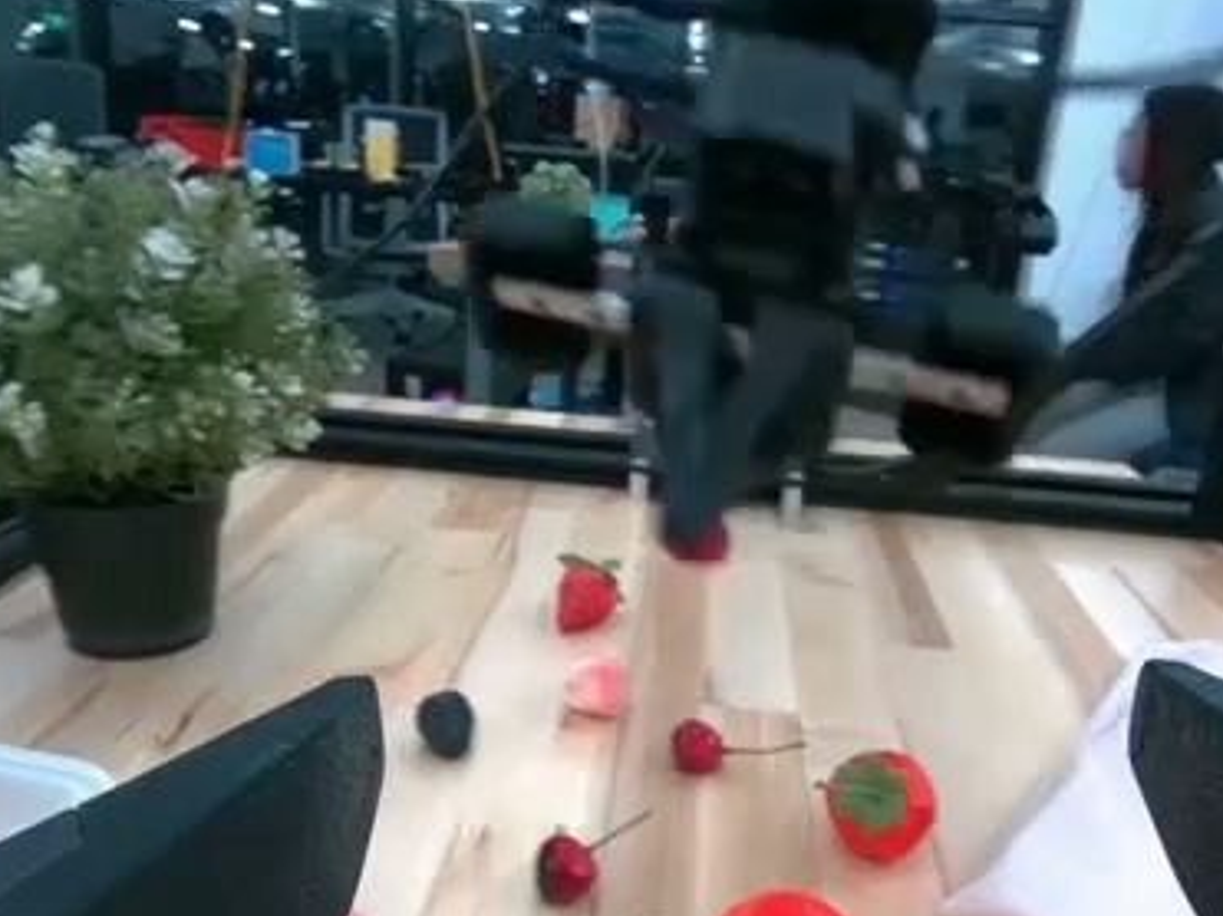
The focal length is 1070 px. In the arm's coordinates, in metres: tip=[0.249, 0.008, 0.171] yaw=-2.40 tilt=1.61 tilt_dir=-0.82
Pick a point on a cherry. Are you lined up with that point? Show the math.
Cherry: pixel (565, 864)
Spot straight below the gripper: below the picture
Gap right in the picture ≈ -0.026 m
Gap up in the picture ≈ 0.214 m
Picture right, in the arm's axes = (cos(yaw), sin(yaw)) = (cos(-2.40), sin(-2.40)) = (-0.737, -0.675)
Picture up, in the arm's axes = (-sin(yaw), cos(yaw)) = (0.675, -0.737)
Move = gap right · picture right + gap up · picture up = -0.026 · (-0.737, -0.675) + 0.214 · (0.675, -0.737) = (0.164, -0.140) m
New position = tip + move = (0.249, 0.008) + (0.164, -0.140) = (0.413, -0.132) m
Length of the move = √(0.164² + (-0.140)²) = 0.216 m
Lined up (within 0.02 m)? 0.216 ≥ 0.02, so no
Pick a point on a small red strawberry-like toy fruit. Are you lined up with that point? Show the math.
Small red strawberry-like toy fruit: pixel (881, 795)
Spot straight below the gripper: below the picture
Gap right in the picture ≈ 0.087 m
Gap up in the picture ≈ 0.249 m
Picture right, in the arm's axes = (cos(yaw), sin(yaw)) = (cos(-2.40), sin(-2.40)) = (-0.737, -0.675)
Picture up, in the arm's axes = (-sin(yaw), cos(yaw)) = (0.675, -0.737)
Move = gap right · picture right + gap up · picture up = 0.087 · (-0.737, -0.675) + 0.249 · (0.675, -0.737) = (0.104, -0.242) m
New position = tip + move = (0.249, 0.008) + (0.104, -0.242) = (0.353, -0.234) m
Length of the move = √(0.104² + (-0.242)²) = 0.263 m
Lined up (within 0.02 m)? 0.263 ≥ 0.02, so no
